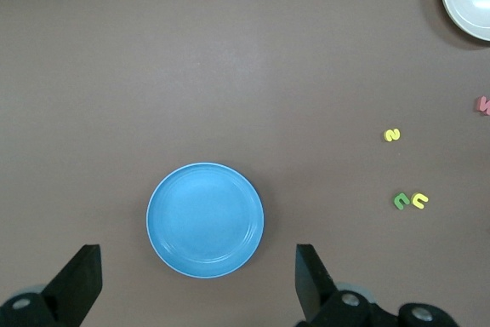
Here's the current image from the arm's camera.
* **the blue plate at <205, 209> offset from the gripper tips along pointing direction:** 39.8 centimeters.
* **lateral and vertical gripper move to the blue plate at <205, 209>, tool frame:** Left by 1.6 centimeters, down by 11.8 centimeters.
